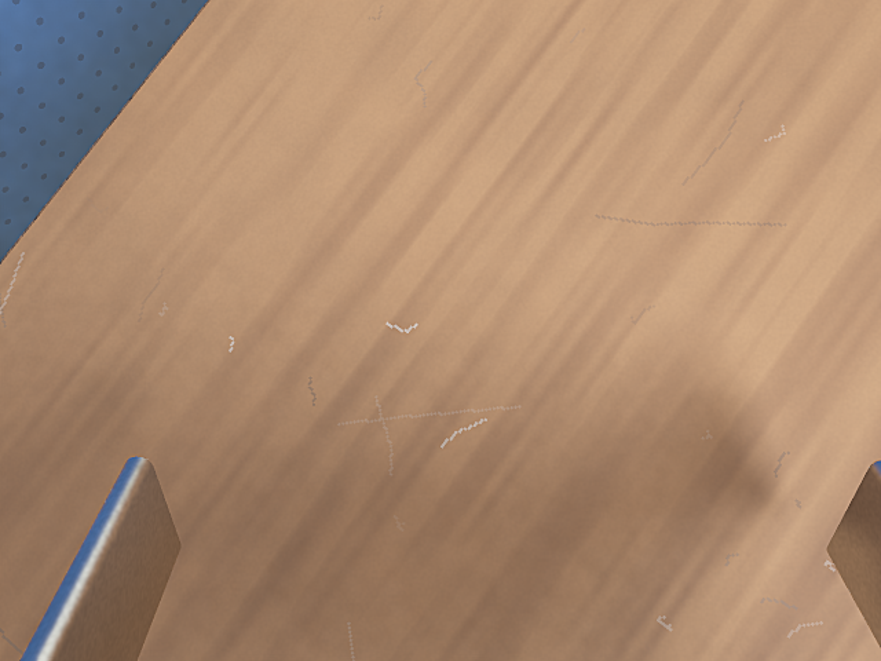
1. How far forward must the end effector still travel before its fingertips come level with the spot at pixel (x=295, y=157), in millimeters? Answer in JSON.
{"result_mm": 63}
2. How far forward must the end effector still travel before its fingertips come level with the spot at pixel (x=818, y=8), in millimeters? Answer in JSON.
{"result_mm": 77}
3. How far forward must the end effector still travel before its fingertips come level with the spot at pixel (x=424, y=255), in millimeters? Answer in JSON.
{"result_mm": 47}
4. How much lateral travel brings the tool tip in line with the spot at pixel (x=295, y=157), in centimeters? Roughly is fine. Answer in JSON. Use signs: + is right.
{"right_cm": -4}
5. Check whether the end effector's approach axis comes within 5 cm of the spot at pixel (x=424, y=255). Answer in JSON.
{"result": true}
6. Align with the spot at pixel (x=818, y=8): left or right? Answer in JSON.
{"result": "right"}
